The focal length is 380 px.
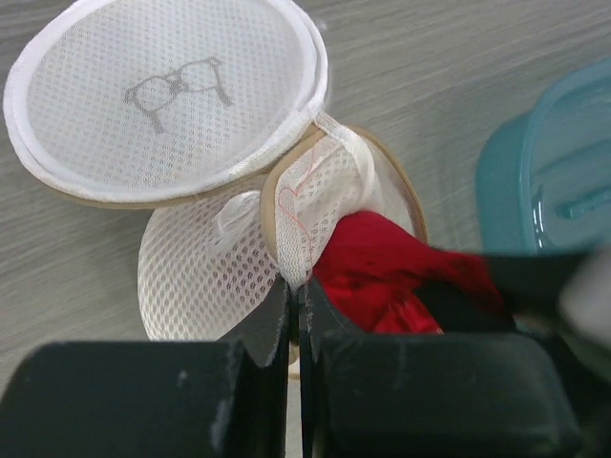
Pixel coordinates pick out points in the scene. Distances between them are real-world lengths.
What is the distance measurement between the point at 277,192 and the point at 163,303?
84 mm

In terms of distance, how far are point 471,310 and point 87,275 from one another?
21.6cm

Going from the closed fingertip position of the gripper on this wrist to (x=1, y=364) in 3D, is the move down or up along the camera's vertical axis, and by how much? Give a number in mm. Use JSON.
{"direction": "down", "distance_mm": 60}

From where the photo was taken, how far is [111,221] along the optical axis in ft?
0.760

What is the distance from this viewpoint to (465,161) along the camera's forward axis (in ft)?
1.048

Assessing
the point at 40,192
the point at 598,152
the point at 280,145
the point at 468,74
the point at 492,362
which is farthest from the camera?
the point at 598,152

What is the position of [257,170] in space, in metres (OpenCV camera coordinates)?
(-0.021, -0.026, 0.160)

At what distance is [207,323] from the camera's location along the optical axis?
17.5 centimetres

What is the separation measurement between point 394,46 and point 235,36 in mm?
160

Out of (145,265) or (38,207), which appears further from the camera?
(38,207)

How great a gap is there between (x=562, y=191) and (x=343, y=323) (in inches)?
14.45

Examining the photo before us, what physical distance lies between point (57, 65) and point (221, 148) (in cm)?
8.7

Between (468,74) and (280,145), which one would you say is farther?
(468,74)

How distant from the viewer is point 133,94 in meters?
0.174

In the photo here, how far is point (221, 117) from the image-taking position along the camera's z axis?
16.8 cm

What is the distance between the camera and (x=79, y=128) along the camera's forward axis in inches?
6.61

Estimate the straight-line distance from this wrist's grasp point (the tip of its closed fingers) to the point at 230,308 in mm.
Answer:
42

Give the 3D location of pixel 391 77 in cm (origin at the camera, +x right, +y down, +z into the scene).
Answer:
(6.6, -11.9, 28.9)

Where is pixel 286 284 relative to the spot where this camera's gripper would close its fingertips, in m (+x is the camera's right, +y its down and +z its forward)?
(-0.003, 0.000, -0.025)

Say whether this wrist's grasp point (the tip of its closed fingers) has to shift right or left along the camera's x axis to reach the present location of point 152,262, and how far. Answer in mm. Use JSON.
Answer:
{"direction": "left", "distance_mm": 73}

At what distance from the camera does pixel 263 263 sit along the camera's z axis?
0.165 meters

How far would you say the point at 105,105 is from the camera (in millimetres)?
173

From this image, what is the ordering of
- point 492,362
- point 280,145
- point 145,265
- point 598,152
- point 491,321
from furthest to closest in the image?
point 598,152, point 145,265, point 280,145, point 491,321, point 492,362

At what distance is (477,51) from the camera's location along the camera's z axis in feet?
1.032

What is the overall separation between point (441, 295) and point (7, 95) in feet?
0.676

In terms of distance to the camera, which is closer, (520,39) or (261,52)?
(261,52)

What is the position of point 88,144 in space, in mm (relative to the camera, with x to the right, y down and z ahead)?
(-98, -39, 166)
